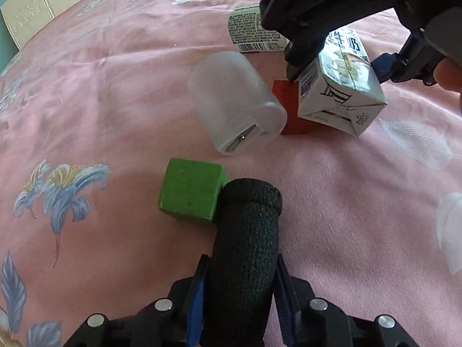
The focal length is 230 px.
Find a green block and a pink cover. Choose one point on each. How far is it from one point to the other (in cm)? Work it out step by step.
Green block: at (191, 185), depth ≈ 11.2 cm
Pink cover: at (397, 221), depth ≈ 11.4 cm
Difference in the image plane ≈ 11.9 cm
Depth difference = 11.4 − 11.2 = 0.2 cm
Total distance = √(difference in the image plane² + depth difference²) = √(11.9² + 0.2²) = 11.9 cm
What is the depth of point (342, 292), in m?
0.106
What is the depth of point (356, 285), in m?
0.106
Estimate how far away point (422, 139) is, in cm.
13.1
